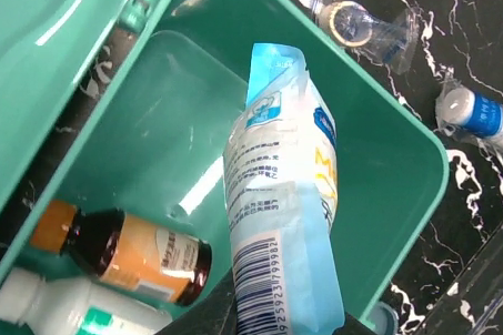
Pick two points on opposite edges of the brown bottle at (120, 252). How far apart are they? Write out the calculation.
True size ~ 4.0 cm
Endpoints: (109, 283), (134, 217)
Apparent size = sqrt((134 - 109)**2 + (283 - 217)**2) = 71 px
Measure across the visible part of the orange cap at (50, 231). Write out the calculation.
True size ~ 2.8 cm
Endpoints: (43, 249), (64, 202)
Apparent size = sqrt((64 - 43)**2 + (249 - 202)**2) = 51 px
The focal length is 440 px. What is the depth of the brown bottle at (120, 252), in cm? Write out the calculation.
Distance = focal length * true size / apparent size = 440 * 4.0 / 71 = 24.8 cm
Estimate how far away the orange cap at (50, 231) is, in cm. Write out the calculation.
Distance = focal length * true size / apparent size = 440 * 2.8 / 51 = 24.2 cm
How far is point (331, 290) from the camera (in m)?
0.097
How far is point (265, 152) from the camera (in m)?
0.118
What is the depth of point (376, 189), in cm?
25.7
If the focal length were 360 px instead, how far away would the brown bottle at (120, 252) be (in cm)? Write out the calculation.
Distance = focal length * true size / apparent size = 360 * 4.0 / 71 = 20.3 cm
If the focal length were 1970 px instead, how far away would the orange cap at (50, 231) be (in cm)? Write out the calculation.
Distance = focal length * true size / apparent size = 1970 * 2.8 / 51 = 108.2 cm
